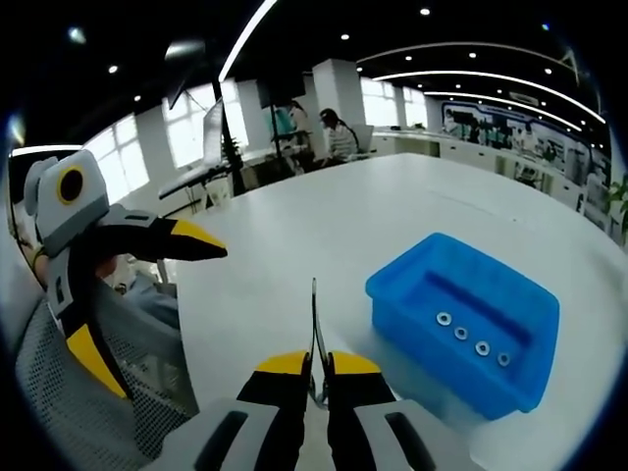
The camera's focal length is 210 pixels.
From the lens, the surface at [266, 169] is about 2.411 m away.
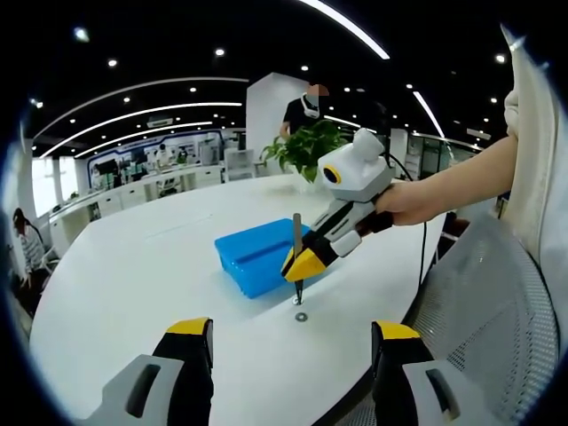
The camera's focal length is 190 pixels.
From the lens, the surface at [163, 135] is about 3.839 m away.
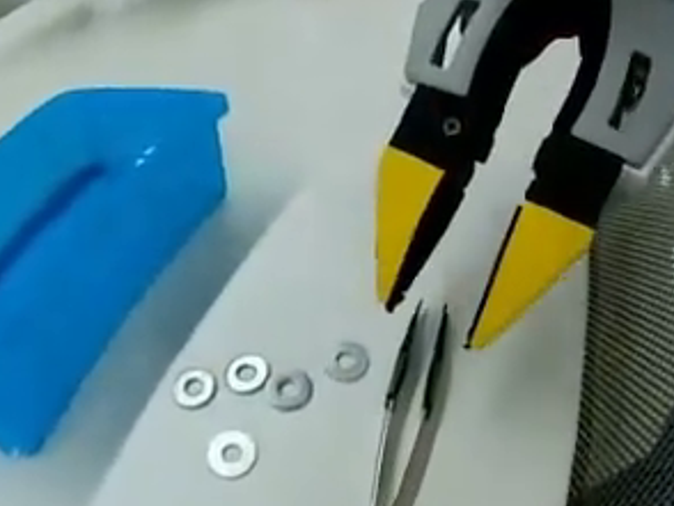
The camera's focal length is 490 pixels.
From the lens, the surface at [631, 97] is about 0.113 m away.
